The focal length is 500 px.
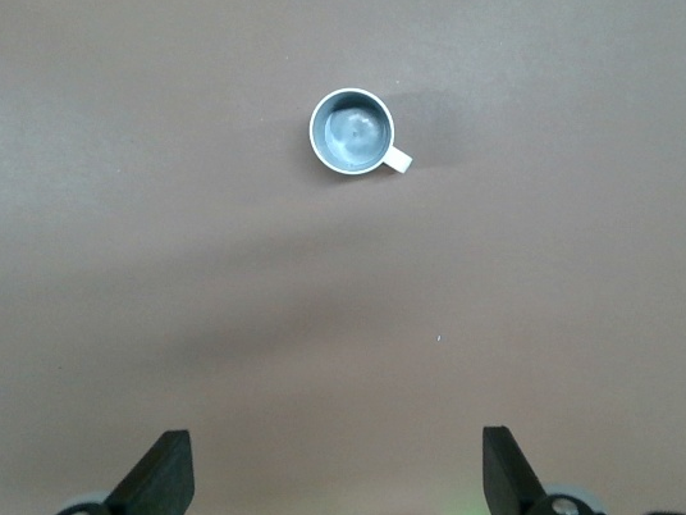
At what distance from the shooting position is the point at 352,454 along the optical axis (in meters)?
0.657

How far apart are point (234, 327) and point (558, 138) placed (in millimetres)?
447

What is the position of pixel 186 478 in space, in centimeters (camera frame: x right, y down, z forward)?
(-4.7, 6.6, 15.1)

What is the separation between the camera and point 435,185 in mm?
569

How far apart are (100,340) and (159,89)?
32.3 cm

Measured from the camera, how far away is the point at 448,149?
55.9 centimetres

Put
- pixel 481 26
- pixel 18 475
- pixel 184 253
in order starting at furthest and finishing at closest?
1. pixel 18 475
2. pixel 184 253
3. pixel 481 26

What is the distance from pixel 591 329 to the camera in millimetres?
592

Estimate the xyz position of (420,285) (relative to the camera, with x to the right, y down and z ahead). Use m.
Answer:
(0.094, 0.033, 0.597)

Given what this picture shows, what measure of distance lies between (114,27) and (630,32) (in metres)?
0.566

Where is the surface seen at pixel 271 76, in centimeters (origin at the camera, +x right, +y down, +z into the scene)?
(-7.9, -20.3, 55.8)

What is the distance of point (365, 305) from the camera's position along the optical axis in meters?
0.609

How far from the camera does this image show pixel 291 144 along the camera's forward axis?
1.882 feet

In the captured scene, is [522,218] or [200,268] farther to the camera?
[200,268]

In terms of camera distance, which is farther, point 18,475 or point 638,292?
point 18,475

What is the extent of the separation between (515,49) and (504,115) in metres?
0.071

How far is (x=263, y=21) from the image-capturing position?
0.545m

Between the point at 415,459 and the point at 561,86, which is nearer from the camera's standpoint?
the point at 561,86

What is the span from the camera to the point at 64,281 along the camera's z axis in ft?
2.080

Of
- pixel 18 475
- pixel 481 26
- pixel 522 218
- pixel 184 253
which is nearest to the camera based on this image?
pixel 481 26

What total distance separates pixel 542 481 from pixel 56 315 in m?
0.668

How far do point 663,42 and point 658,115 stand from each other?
0.252ft

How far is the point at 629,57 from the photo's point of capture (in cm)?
51.9
